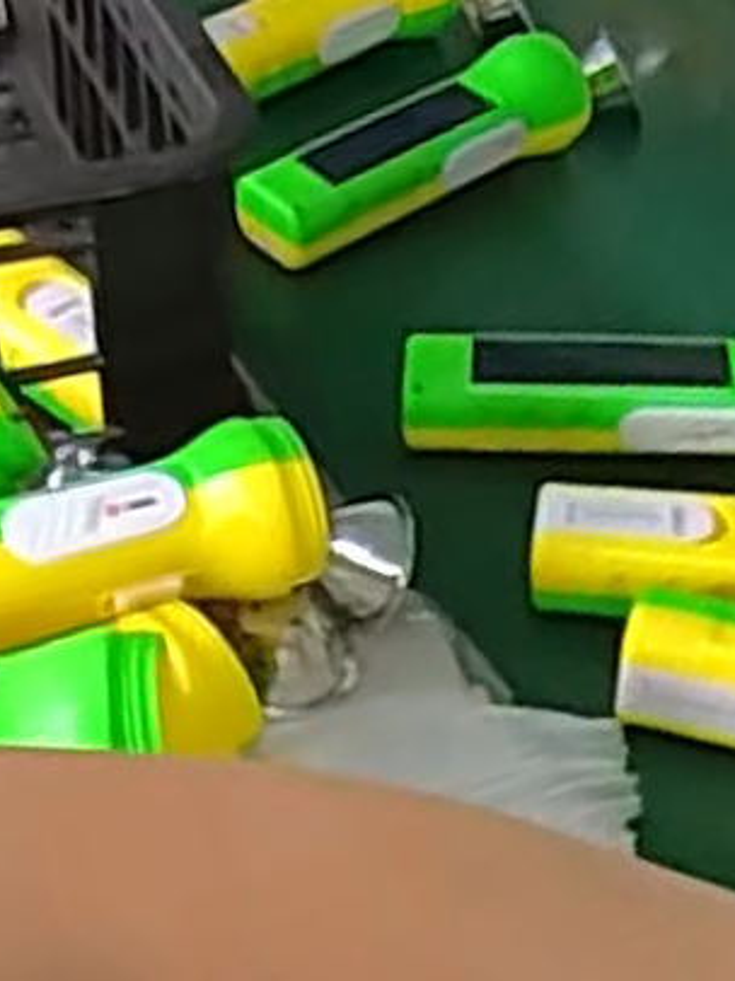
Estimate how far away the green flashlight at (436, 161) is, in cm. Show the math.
Edges: (241, 229), (584, 69)
Physical size ≈ 16.0 cm
Size in pixels = √((584 − 241)² + (229 − 69)²) = 378 px
Focal length ≈ 1790 px
Distance from the camera = focal length × physical size ÷ size in pixels = 1790 × 16.0 ÷ 378 = 75.8 cm
